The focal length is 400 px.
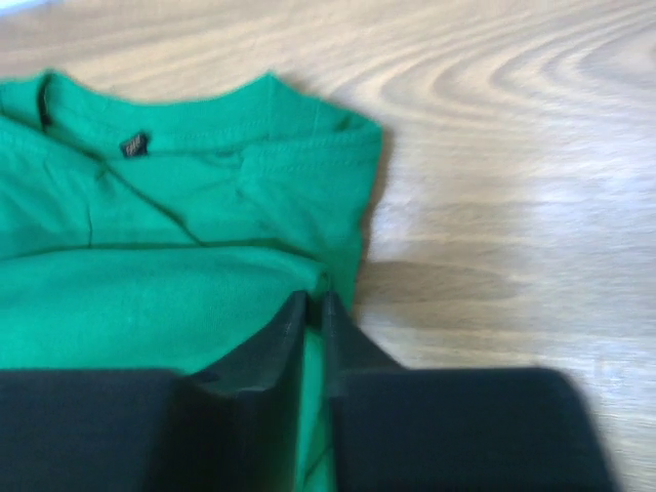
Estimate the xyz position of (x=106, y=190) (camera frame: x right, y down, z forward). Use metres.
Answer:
(-0.107, -0.028, 0.191)

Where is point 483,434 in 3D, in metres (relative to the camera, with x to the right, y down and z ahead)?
(0.012, 0.014, 0.031)

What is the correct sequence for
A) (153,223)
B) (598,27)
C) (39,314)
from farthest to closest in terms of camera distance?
(153,223)
(39,314)
(598,27)

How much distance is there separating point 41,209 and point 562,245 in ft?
0.76

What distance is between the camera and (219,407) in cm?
4.4

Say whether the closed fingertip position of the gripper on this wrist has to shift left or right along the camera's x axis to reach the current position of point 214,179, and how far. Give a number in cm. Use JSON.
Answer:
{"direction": "left", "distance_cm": 4.5}

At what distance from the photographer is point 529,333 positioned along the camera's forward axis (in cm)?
15.1

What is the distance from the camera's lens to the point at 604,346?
143 millimetres

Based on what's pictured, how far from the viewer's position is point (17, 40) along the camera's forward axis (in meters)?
0.21

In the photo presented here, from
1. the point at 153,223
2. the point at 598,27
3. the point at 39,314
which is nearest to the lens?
the point at 598,27

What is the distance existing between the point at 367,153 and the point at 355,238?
33 mm

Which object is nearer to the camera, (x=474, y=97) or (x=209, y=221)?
(x=474, y=97)

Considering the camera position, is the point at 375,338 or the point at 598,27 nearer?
the point at 598,27

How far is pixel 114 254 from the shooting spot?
0.17 metres

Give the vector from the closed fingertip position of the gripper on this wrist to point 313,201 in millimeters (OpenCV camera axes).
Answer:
(-1, -38, 6)

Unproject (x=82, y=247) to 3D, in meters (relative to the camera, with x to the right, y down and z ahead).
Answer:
(-0.121, 0.000, 0.194)

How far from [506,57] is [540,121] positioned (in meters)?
0.03

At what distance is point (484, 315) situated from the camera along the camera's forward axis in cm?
15.6

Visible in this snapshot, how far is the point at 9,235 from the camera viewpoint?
0.20 m

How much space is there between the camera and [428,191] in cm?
15.5

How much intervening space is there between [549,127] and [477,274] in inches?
2.27

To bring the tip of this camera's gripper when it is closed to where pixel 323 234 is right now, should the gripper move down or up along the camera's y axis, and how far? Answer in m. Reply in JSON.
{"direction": "up", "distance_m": 0.025}

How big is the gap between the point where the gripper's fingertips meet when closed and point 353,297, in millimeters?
27

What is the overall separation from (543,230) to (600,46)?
0.06m

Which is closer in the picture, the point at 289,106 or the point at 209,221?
the point at 289,106

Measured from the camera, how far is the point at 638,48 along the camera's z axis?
12.6 centimetres

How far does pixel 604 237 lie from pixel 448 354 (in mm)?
71
